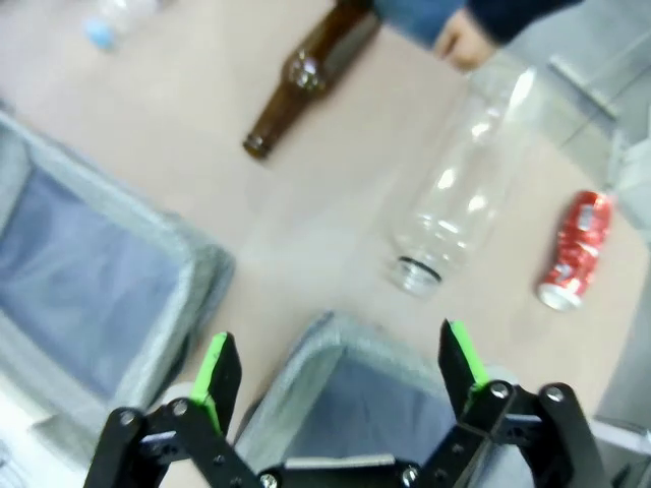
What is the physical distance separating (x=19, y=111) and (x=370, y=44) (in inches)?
16.87

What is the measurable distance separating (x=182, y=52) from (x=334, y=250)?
26.8cm

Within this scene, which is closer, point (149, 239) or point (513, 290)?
point (149, 239)

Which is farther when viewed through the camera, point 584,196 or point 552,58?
point 552,58

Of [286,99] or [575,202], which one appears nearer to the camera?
[286,99]

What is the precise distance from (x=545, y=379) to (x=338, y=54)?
395 mm

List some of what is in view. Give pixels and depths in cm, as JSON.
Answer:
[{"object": "red dented can", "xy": [577, 249], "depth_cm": 31.3}]

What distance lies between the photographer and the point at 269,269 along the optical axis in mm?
326

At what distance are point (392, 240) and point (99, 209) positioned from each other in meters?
0.281

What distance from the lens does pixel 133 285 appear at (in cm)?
30.8

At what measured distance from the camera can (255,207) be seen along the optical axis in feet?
1.082

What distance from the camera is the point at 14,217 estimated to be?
0.297 m

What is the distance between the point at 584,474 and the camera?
2.40 inches

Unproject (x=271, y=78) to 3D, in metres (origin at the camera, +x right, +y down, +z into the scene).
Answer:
(-0.055, -0.175, 0.343)

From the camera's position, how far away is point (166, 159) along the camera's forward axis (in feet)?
1.070

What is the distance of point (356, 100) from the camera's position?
13.72 inches

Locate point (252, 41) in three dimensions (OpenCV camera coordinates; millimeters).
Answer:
(-77, -225, 345)

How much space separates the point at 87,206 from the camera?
1.017 feet
